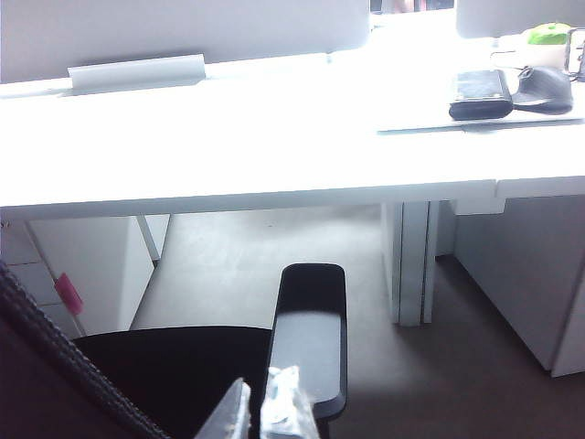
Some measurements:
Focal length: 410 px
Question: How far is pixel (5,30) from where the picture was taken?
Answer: I'd say 1.135m.

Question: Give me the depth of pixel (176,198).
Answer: About 0.515m.

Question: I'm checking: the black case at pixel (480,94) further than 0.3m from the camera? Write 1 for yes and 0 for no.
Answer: 1

